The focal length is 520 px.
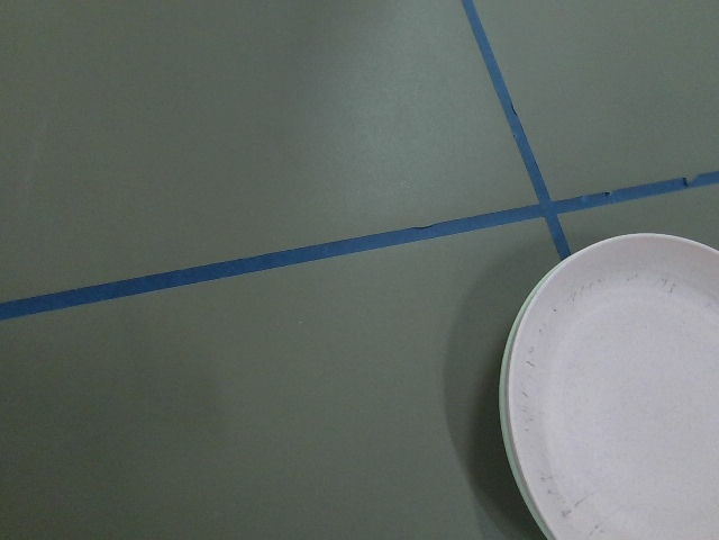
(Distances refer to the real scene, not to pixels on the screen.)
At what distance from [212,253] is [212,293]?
2.5 centimetres

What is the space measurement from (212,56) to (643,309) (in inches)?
13.56

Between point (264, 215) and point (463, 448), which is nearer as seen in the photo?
point (463, 448)

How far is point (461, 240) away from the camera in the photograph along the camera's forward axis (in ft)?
1.18

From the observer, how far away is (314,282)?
0.33 m

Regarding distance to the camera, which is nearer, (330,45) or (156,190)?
(156,190)

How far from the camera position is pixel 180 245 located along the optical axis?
0.33m

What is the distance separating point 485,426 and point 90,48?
36.1 cm

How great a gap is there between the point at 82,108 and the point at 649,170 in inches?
16.26

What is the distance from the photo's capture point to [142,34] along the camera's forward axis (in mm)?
363

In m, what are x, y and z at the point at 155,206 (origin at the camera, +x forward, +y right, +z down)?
(0.329, -0.129, -0.042)

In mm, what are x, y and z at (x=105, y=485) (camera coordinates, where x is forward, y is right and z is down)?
(281, -137, 114)

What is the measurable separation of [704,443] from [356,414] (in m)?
0.23

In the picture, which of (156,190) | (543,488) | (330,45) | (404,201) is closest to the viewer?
(543,488)

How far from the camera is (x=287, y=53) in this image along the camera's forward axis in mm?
380

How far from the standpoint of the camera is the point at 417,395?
323mm

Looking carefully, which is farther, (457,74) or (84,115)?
(457,74)

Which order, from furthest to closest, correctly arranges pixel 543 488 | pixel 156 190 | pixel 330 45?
pixel 330 45 > pixel 156 190 > pixel 543 488

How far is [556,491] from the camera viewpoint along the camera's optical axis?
0.30 m

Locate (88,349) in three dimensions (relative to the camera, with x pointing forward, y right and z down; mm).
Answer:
(299, -155, 44)

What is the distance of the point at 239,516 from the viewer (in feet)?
0.94

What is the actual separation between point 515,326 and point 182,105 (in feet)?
0.86

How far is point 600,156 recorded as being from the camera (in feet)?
1.32
